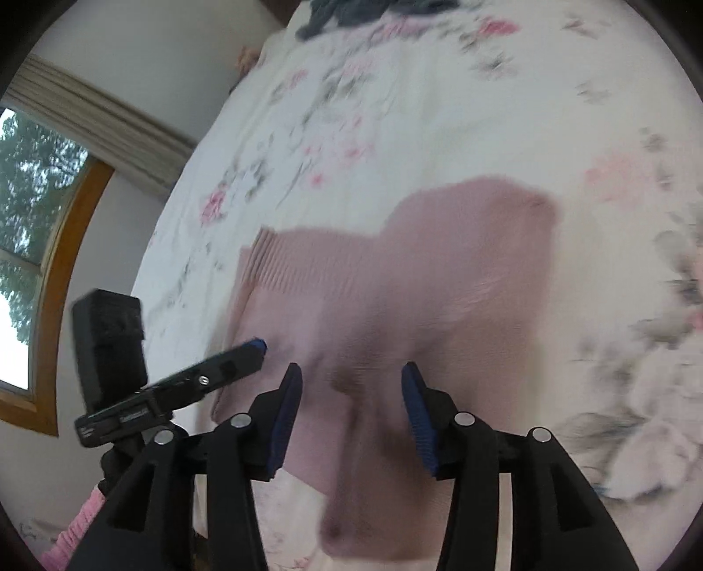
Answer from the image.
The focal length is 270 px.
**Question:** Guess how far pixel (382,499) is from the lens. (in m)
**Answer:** 0.179 m

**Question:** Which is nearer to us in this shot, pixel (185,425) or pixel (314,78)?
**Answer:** Pixel (185,425)

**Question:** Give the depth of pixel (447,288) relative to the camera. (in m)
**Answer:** 0.209 m

